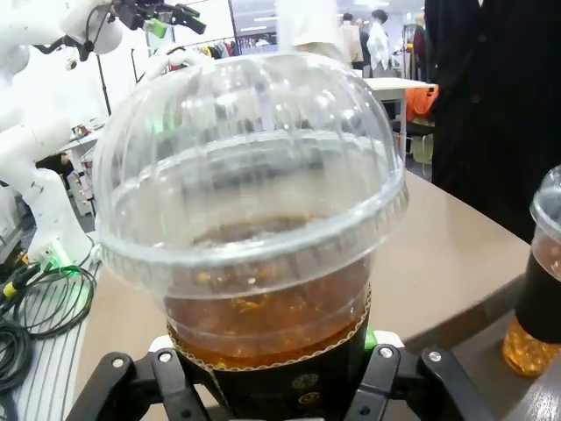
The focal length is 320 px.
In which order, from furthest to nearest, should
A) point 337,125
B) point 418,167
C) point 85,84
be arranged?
point 418,167, point 85,84, point 337,125

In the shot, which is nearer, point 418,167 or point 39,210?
point 39,210

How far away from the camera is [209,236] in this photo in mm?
74

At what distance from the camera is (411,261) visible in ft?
1.210

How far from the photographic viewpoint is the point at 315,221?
0.074m

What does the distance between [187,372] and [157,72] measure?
2382 millimetres

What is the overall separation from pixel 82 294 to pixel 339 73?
0.728 metres

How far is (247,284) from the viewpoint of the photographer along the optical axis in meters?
0.068

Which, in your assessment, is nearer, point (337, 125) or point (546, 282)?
point (337, 125)

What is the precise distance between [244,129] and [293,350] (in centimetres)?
5.9

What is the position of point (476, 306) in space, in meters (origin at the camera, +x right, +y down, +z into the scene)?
(0.182, 0.082, 0.251)

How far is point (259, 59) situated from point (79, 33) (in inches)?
23.99

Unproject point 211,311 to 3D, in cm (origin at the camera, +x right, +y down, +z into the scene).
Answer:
(-1.8, 2.4, 7.8)

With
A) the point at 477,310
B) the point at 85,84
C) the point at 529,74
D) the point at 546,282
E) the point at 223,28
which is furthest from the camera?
the point at 223,28

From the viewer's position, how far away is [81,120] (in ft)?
6.905

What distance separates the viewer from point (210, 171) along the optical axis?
0.238ft

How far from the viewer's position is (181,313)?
0.082 meters

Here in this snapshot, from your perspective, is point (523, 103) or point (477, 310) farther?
point (523, 103)

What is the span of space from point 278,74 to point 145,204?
0.152 ft

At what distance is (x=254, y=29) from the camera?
4502 mm

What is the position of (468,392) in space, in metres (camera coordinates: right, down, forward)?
(0.054, 0.050, 0.070)

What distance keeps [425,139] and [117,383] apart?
310.4 cm

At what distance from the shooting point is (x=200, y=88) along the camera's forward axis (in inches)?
2.86
